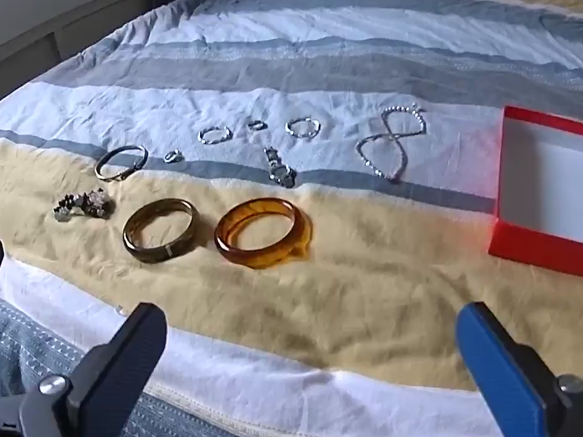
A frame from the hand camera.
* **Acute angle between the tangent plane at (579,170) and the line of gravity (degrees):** 86
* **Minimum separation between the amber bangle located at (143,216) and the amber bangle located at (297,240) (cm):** 2
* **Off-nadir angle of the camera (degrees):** 47
